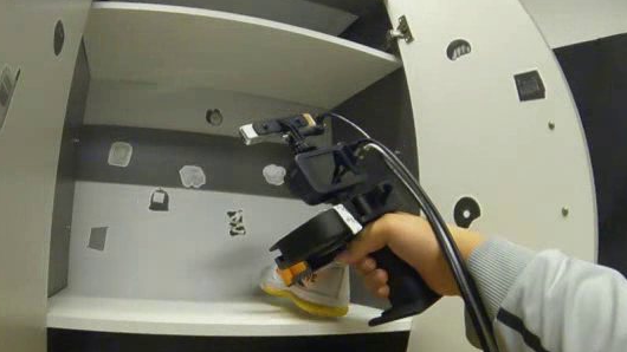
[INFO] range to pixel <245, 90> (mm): 704
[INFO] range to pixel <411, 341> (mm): 445
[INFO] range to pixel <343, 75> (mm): 648
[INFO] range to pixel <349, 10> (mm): 673
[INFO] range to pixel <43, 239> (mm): 293
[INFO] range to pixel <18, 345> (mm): 197
